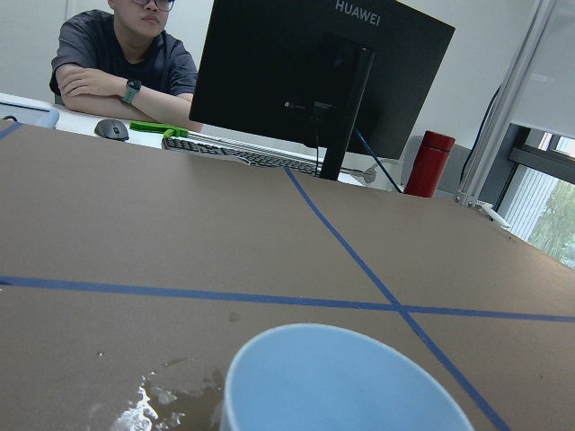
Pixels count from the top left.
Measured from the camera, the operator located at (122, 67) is 118.5 cm away.
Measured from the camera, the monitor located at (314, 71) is 79.6 cm away.
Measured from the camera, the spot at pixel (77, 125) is 101.9 cm away.
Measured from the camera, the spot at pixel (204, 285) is 32.0 cm away.
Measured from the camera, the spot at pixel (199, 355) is 24.8 cm away.
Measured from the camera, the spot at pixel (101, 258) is 31.9 cm away.
